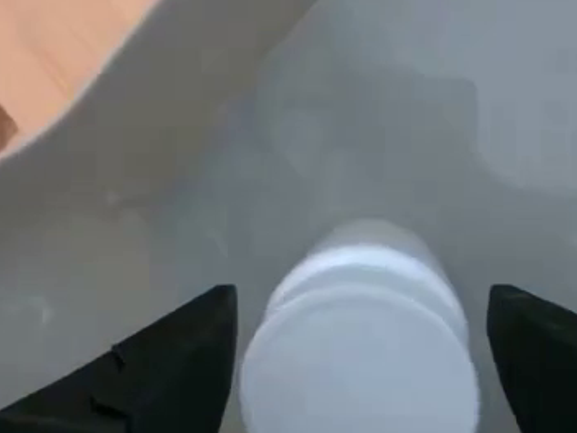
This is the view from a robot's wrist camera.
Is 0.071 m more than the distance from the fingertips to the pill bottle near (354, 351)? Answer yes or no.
Yes.
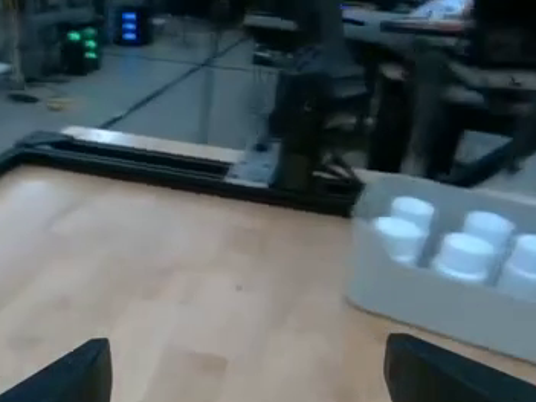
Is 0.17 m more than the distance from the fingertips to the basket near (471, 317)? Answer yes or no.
No.
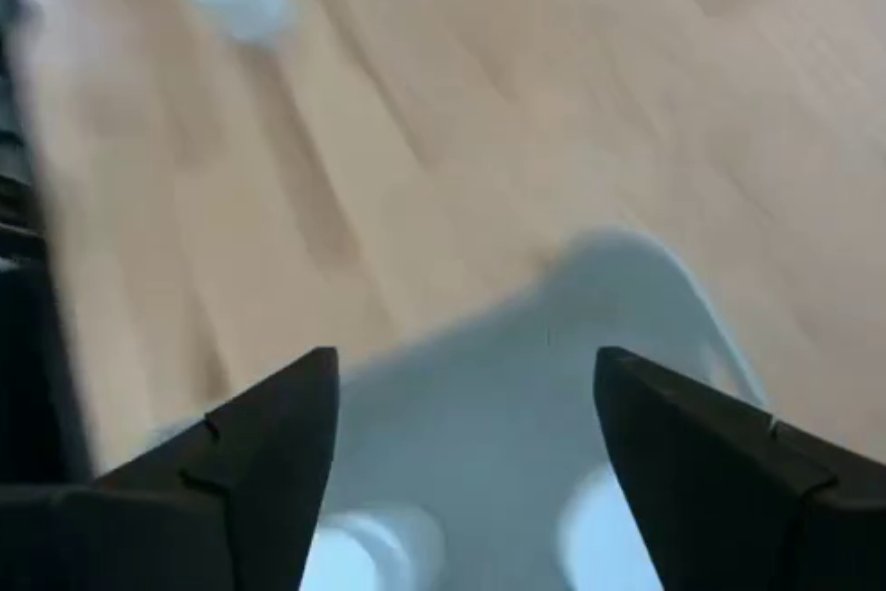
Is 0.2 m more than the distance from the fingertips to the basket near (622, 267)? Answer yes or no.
Yes.
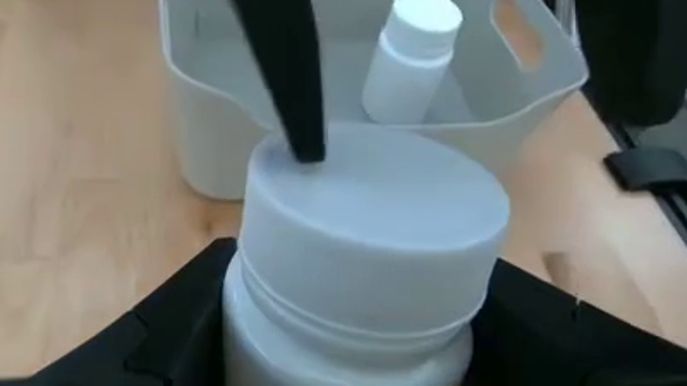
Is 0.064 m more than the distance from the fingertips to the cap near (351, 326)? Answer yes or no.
Yes.
